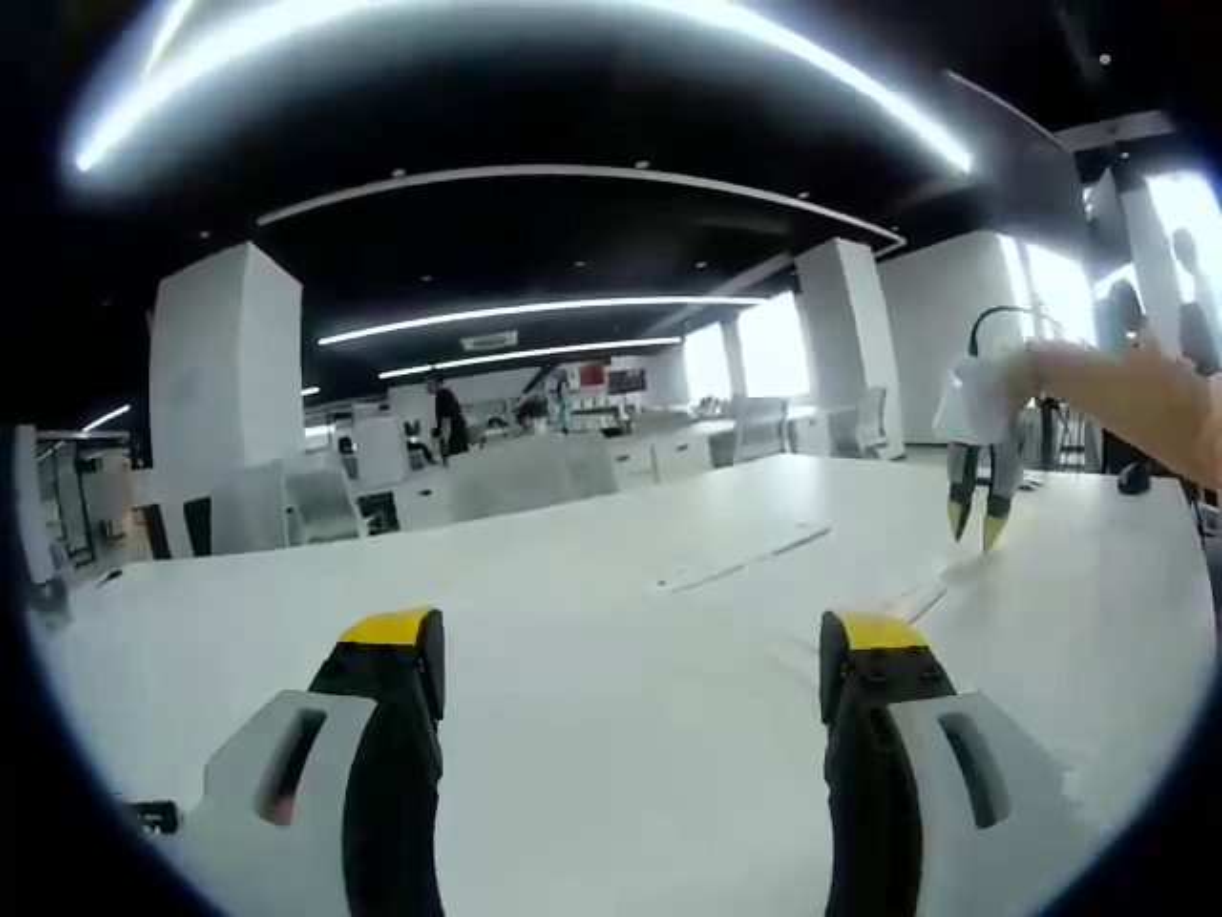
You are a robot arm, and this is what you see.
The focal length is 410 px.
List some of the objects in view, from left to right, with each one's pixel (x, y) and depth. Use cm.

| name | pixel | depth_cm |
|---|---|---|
| red poster | [590, 375] | 486.8 |
| white square pillar | [665, 377] | 502.1 |
| white square pillar | [730, 329] | 504.1 |
| white office chair | [758, 421] | 272.0 |
| white office chair | [841, 423] | 291.2 |
| white square pillar | [842, 300] | 338.2 |
| white office chair | [871, 438] | 287.3 |

